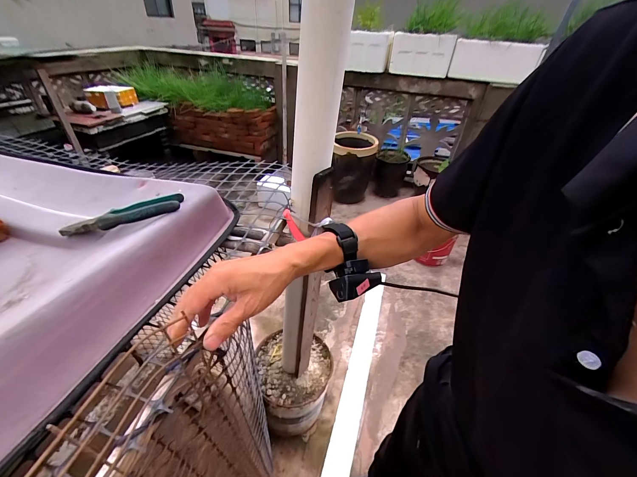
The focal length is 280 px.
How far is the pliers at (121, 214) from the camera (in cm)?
45.7
